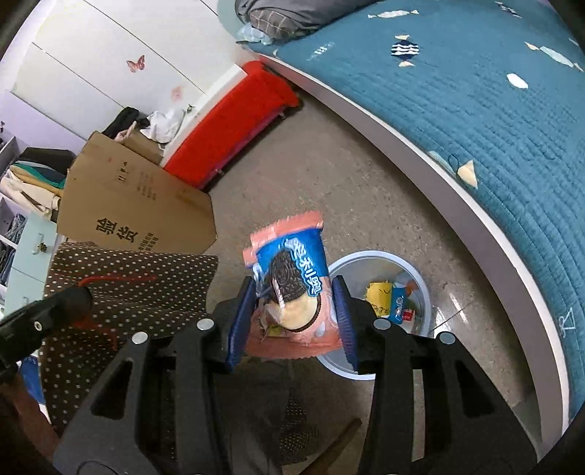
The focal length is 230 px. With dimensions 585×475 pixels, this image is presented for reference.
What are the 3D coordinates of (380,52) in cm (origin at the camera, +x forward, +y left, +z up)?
(35.8, -19.0, 38.0)

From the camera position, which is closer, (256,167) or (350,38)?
(350,38)

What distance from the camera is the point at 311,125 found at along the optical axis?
103.7cm

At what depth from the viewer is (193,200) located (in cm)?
113.9

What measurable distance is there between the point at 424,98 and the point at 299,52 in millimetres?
484

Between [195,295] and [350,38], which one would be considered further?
[350,38]

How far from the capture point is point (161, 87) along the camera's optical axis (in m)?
1.00

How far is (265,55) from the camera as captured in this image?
79.5 centimetres

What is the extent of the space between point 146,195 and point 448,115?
1070 millimetres

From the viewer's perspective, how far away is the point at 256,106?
3.383ft

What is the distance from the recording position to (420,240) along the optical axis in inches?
23.13

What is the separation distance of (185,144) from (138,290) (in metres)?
0.99

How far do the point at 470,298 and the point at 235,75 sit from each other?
1.29 m

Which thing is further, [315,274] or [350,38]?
[350,38]

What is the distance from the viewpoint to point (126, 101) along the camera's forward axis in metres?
0.95

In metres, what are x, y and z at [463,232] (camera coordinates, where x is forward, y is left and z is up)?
(0.278, -0.263, -0.012)

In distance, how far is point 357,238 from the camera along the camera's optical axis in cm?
71.2

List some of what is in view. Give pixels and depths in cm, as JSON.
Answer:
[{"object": "cardboard box", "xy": [135, 205], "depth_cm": 81.0}, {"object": "yellow wrapper", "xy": [378, 296], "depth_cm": 55.1}, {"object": "bin", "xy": [415, 275], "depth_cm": 33.9}]
